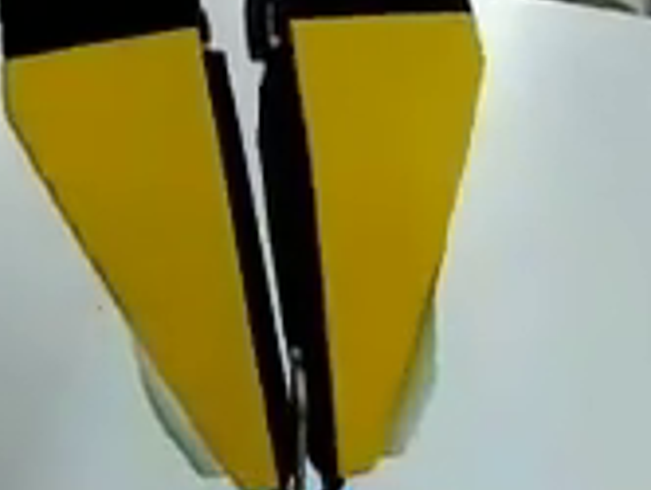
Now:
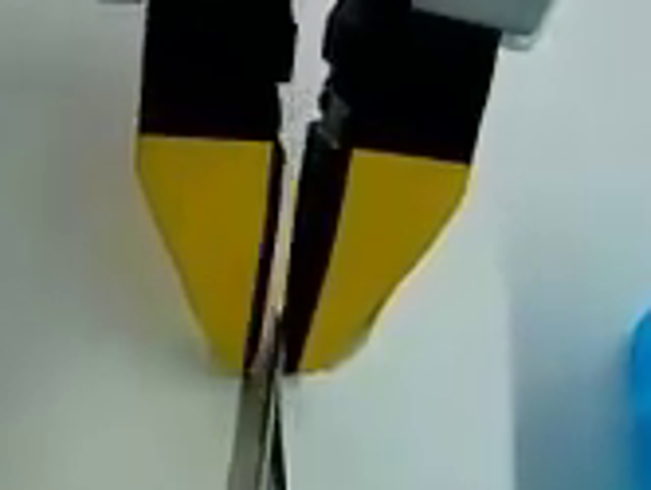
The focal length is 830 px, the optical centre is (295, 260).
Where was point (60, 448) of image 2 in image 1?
out of view
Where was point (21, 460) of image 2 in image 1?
out of view
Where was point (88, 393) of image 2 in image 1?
out of view
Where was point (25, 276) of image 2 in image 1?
out of view
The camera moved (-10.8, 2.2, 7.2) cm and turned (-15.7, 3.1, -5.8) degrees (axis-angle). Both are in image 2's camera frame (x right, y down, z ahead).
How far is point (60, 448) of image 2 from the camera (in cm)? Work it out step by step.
In image 1: out of view, so can't triangulate
Depth by eye ≈ 13.6 cm
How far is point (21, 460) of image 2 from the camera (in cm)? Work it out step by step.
In image 1: out of view, so can't triangulate
Depth by eye ≈ 13.3 cm
